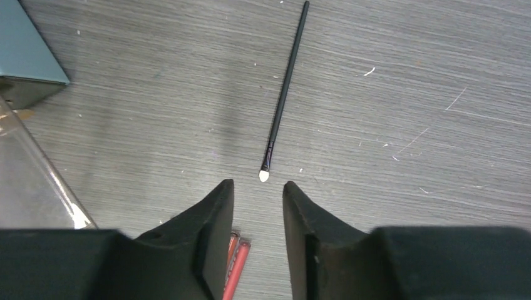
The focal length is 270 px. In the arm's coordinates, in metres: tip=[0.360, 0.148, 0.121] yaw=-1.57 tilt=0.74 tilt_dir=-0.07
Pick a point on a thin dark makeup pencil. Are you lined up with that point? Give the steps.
Thin dark makeup pencil: pixel (266, 164)
Going straight down, the gripper lands at: (250, 156)
Error right in the picture: about 0.015 m
Error up in the picture: about -0.007 m
Picture right, in the arm's axes = (cos(yaw), sin(yaw)) = (cos(-1.57), sin(-1.57)) = (0.001, -1.000)
Picture up, in the arm's axes = (-sin(yaw), cos(yaw)) = (1.000, 0.001)
Move = error right * picture right + error up * picture up = 0.015 * (0.001, -1.000) + (-0.007) * (1.000, 0.001) = (-0.007, -0.015) m
Goal = tip + move = (0.360, 0.148) + (-0.007, -0.015) = (0.353, 0.133) m
Distance to move = sqrt((-0.007)^2 + (-0.015)^2) = 0.017 m
Lined up (within 0.02 m)? 0.017 < 0.02, so yes
